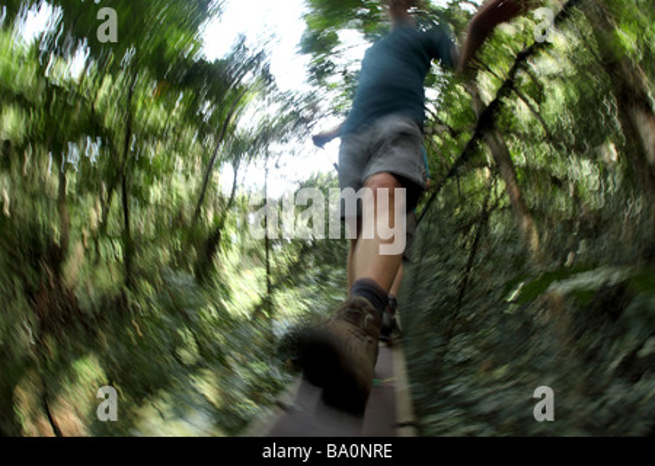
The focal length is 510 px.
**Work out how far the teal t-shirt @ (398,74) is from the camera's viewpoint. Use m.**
2.032

